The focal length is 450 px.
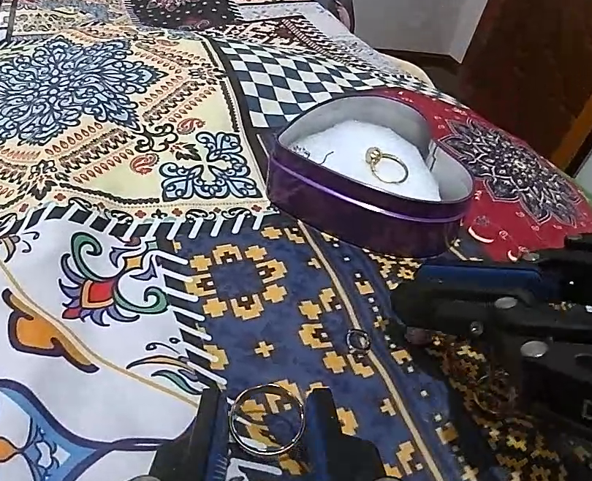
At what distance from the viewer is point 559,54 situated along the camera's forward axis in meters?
1.52

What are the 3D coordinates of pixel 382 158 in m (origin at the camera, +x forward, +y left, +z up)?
(0.238, -0.047, 0.045)

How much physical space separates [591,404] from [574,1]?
1.98 meters

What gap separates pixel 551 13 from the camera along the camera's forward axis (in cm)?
149.9

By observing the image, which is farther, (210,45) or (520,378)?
(210,45)

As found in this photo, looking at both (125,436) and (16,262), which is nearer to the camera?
(125,436)

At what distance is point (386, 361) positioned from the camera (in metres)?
0.17

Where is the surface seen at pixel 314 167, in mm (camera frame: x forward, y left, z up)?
(200, -8, 33)

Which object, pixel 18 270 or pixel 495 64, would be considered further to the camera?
pixel 495 64

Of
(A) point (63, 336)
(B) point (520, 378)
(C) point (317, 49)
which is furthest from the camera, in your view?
(C) point (317, 49)

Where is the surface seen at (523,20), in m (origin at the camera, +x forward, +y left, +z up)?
(1.637, -1.010, 1.000)

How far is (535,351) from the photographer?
0.318 feet

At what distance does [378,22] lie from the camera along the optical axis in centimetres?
174.7

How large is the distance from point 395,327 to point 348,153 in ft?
0.32

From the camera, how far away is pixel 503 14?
173.0 cm

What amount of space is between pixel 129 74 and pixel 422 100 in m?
0.22

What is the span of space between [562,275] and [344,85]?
24.0cm

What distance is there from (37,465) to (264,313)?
4.06 inches

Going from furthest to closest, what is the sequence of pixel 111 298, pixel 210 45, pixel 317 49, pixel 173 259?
pixel 317 49 > pixel 210 45 > pixel 173 259 > pixel 111 298

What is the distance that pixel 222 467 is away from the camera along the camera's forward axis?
93 mm

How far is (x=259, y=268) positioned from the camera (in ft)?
0.62

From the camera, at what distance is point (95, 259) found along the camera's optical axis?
166mm

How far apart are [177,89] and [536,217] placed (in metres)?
0.24
